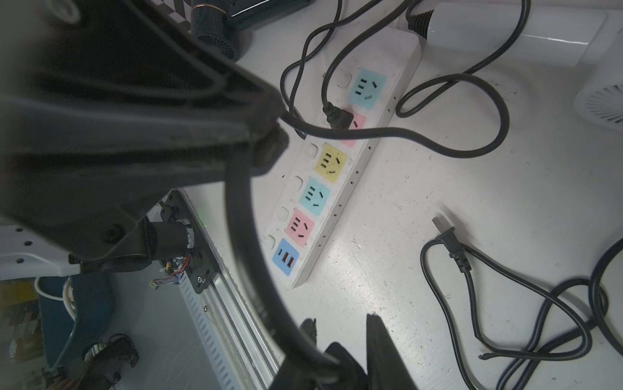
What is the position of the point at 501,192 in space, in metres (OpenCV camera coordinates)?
(0.165, -0.010, 0.205)

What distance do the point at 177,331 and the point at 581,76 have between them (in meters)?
0.63

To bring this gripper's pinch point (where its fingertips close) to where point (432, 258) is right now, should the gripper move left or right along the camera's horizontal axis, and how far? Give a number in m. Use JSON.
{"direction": "right", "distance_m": 0.106}

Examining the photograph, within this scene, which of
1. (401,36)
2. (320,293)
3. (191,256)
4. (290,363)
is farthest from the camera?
(191,256)

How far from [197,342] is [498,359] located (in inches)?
17.10

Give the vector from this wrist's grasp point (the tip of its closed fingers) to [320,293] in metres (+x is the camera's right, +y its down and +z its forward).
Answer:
(-0.014, 0.060, 0.191)

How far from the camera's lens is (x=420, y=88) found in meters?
0.24

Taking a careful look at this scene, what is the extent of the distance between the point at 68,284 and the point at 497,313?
713 millimetres

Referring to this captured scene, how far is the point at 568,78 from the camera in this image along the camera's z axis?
18.7 cm

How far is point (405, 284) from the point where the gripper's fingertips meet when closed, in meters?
0.17

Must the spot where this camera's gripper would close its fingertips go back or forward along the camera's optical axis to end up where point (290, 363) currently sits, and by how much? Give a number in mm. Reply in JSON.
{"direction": "back", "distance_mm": 30}

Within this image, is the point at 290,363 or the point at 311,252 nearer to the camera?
the point at 290,363

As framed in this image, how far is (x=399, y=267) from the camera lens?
0.799 ft

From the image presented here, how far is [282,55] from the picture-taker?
0.34 m

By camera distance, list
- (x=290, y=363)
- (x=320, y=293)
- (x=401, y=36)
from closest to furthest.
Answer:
1. (x=290, y=363)
2. (x=401, y=36)
3. (x=320, y=293)

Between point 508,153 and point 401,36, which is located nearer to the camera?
point 508,153

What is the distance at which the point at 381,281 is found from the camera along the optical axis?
252 mm

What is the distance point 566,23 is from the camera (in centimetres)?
16.7

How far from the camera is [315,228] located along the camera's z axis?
0.27m

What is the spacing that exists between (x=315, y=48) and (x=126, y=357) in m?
0.64

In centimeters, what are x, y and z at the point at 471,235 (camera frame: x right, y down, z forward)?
(14.2, 2.9, 21.4)

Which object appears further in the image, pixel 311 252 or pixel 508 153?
pixel 311 252

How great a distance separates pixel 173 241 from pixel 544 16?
1.682ft

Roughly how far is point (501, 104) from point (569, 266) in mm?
143

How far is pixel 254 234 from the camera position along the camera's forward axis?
0.05 meters

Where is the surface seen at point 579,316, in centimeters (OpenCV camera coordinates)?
(20.7, 8.6, 17.7)

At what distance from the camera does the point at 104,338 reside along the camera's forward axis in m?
0.48
